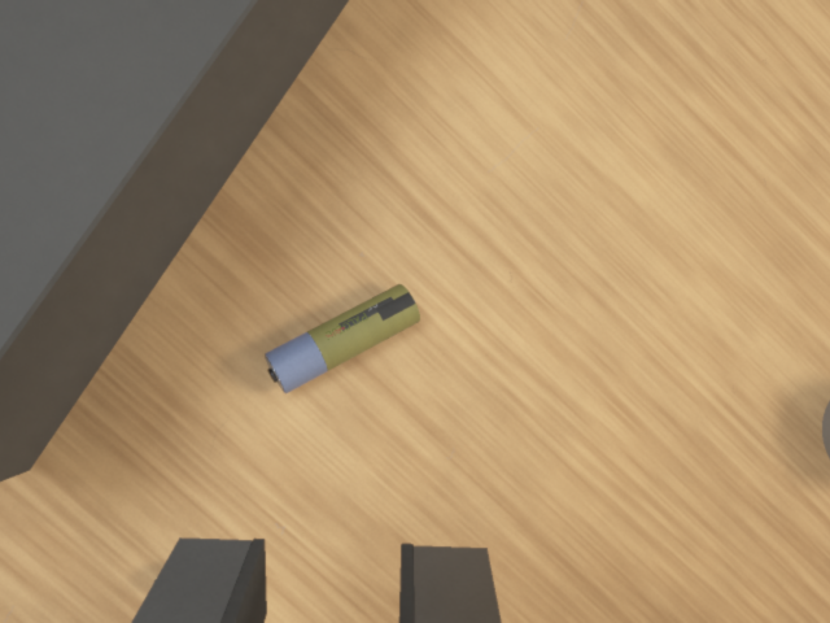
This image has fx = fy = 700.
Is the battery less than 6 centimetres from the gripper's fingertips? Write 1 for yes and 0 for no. 0
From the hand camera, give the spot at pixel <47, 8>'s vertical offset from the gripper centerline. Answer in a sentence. In the end effector frame, the vertical misalignment between the approach axis and the spot at pixel <47, 8> is 9.0 centimetres up.
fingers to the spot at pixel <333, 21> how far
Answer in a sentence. The distance separating the spot at pixel <333, 21> from the fingertips is 19.5 centimetres.
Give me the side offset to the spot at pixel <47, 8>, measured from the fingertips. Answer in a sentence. In the left-right direction, the spot at pixel <47, 8> is displaced from the claw by 5.6 centimetres to the left.
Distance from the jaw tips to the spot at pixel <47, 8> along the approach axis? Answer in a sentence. The gripper's remaining advance to be level with the spot at pixel <47, 8> is 4.3 centimetres.
